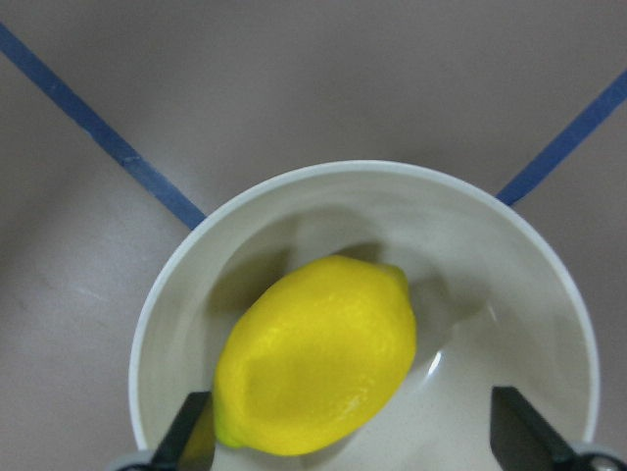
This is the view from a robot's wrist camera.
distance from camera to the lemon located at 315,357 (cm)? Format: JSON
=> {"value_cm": 16.4}
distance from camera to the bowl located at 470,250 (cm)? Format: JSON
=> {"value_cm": 18.1}
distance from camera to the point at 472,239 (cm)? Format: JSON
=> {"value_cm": 17.3}
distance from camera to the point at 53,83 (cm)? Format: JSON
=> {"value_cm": 21.8}
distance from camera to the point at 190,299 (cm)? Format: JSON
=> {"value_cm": 17.4}
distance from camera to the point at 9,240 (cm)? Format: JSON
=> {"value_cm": 22.6}
